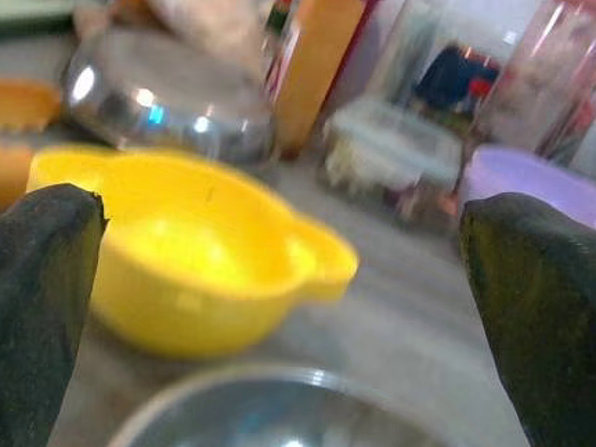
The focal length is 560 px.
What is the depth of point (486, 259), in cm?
9.3
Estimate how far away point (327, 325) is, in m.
0.29
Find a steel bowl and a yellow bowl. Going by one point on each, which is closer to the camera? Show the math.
Steel bowl: at (140, 89), depth: about 36.6 cm
Yellow bowl: at (206, 259), depth: about 26.7 cm
Depths: 26.7 < 36.6
Closer: yellow bowl
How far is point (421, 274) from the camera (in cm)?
37.6
